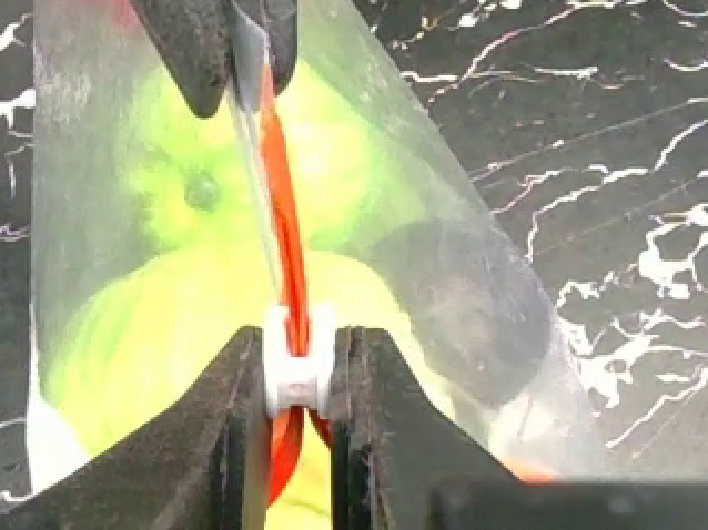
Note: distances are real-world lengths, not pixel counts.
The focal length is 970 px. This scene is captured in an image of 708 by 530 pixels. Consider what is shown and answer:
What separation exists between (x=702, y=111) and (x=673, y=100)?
13mm

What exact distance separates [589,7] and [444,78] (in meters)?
0.074

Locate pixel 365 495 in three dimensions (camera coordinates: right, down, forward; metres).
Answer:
(0.001, 0.023, 0.097)

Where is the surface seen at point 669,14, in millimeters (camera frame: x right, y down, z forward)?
(140, -112, 422)

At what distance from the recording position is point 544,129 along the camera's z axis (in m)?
0.409

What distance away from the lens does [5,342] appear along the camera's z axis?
1.279ft

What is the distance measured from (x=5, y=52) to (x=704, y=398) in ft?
1.083

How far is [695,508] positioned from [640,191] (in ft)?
1.265

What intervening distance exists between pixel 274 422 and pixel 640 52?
1.101ft

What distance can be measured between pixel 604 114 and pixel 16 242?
0.835 ft

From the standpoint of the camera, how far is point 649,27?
421 mm

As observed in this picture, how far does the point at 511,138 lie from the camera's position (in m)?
0.409

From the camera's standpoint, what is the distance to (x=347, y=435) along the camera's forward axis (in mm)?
116

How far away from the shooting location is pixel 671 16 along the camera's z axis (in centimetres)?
42.2

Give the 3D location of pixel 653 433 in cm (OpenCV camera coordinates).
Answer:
(11.7, 6.6, 37.6)

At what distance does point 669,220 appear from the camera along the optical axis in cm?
39.8

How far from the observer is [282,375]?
13.0 cm

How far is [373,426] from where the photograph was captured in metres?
0.102
